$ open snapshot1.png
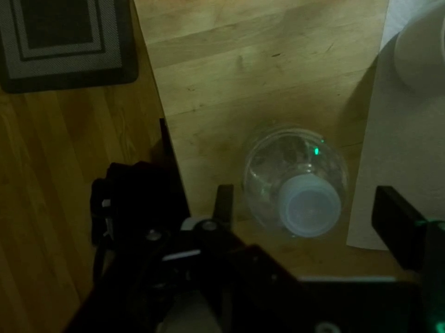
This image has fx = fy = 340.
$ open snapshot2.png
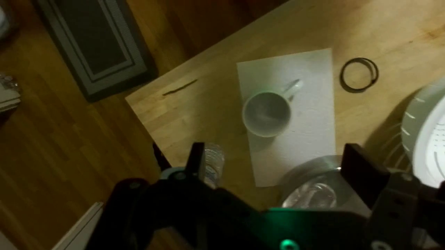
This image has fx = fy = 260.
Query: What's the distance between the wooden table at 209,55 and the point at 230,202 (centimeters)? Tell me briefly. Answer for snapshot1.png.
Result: 22.6 centimetres
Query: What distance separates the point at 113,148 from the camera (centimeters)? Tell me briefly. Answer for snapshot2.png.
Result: Looks like 165.0 centimetres.
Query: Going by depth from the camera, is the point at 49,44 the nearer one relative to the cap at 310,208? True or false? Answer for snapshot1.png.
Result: False
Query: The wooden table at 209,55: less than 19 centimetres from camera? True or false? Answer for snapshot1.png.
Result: False
